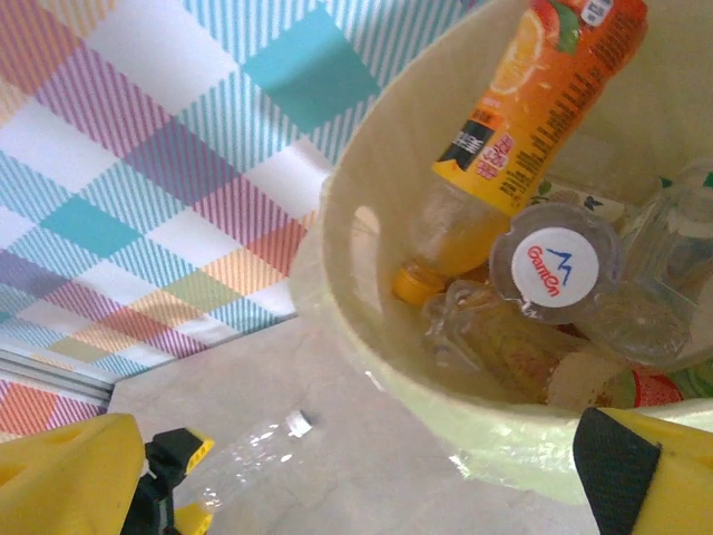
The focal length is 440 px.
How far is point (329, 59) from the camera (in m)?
0.366
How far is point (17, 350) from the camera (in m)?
0.813
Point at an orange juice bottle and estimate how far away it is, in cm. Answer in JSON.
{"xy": [570, 45], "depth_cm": 22.1}
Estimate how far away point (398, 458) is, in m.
0.482
